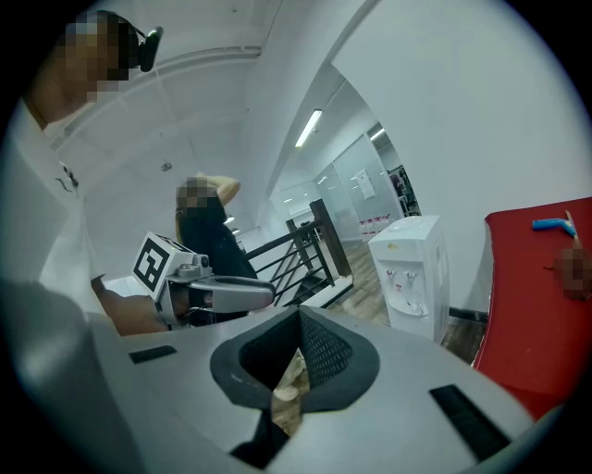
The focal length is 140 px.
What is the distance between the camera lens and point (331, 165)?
3561 mm

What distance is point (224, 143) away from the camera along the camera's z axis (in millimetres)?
2679

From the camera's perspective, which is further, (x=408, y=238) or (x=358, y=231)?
(x=358, y=231)

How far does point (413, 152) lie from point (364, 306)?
1.455 metres

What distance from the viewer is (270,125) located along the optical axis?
1730mm

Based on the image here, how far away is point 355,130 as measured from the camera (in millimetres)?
2521

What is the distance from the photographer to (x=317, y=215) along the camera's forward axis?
6.170 ft

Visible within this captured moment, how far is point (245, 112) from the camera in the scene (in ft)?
7.117

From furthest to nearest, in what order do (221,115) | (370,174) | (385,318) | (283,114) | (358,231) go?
(358,231)
(370,174)
(221,115)
(283,114)
(385,318)

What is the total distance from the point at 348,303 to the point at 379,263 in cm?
111.0

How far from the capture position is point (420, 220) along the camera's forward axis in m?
0.538

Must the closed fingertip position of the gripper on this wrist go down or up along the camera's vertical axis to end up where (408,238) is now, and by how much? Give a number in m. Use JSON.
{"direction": "up", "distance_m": 0.046}

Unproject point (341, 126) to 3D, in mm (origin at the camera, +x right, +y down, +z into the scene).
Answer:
(1021, -2557, 2662)

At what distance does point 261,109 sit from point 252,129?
0.546 meters

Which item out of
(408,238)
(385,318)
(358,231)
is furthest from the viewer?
(358,231)

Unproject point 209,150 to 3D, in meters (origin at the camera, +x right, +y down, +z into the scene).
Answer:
(-2.061, -2.012, 2.635)

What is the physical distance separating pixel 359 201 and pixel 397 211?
3.261 feet

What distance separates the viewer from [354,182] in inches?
126.89

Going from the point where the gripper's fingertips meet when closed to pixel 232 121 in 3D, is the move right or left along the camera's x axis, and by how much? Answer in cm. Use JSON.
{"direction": "left", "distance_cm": 134.0}

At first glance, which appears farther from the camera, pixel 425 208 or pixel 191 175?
pixel 191 175

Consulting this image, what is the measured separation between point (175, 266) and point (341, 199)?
4.020 meters

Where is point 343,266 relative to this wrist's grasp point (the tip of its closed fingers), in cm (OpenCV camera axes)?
(67.1, 37.6, 183.2)

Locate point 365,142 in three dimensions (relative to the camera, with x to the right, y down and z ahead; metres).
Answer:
(1.498, -2.079, 2.547)

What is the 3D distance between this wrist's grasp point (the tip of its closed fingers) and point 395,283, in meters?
0.775

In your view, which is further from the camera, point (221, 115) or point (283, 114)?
point (221, 115)

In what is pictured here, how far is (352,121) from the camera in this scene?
2438 mm

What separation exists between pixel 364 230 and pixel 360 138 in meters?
2.218
